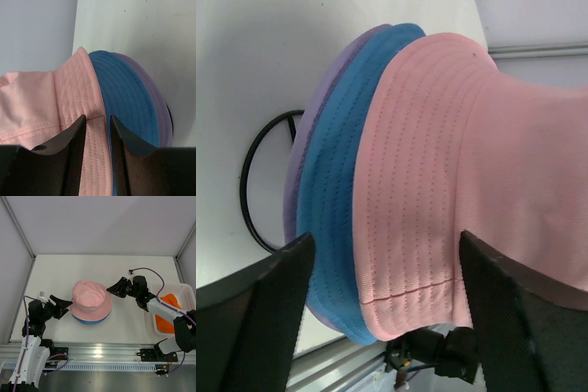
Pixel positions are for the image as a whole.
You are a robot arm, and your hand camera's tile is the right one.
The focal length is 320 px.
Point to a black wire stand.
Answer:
(244, 183)

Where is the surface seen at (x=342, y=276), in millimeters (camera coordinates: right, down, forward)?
(-28, 45, 178)

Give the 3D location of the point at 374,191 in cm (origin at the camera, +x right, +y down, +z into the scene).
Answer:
(-0.9, -0.2, 15.8)

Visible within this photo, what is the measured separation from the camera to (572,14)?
29.48 inches

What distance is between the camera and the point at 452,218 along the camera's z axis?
15.7 centimetres

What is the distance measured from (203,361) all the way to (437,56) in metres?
0.17

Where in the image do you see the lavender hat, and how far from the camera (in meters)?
[294, 163], 0.176 meters

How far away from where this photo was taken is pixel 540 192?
15.3 cm

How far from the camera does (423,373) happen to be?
2.542 ft

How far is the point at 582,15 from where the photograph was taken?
0.75 meters

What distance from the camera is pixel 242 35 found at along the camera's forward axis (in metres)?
0.23

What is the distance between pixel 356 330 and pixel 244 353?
0.442ft

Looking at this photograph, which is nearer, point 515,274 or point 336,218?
point 515,274

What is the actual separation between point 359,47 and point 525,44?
2.896 feet

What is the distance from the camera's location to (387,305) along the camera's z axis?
0.16 m

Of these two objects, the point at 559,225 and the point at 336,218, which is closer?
the point at 559,225

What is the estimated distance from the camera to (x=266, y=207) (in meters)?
0.28

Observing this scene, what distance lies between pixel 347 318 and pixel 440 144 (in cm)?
11.6

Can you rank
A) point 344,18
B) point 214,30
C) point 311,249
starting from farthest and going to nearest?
point 344,18
point 214,30
point 311,249
